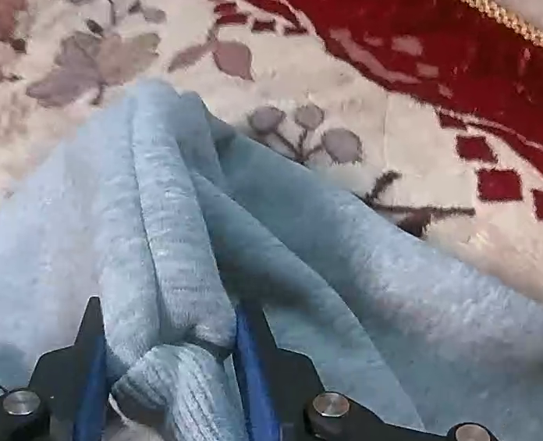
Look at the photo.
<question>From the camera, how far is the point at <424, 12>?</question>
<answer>Approximately 34.6 centimeters.</answer>
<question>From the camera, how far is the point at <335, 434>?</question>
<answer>Approximately 7.7 centimeters.</answer>
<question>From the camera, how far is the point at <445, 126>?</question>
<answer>Approximately 30.3 centimeters.</answer>
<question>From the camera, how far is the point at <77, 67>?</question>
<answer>Approximately 40.7 centimeters.</answer>
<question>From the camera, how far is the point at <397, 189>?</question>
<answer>Approximately 27.7 centimeters.</answer>
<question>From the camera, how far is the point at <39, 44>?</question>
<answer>Approximately 43.4 centimeters.</answer>
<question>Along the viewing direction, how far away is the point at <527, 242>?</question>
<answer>24.8 centimeters.</answer>
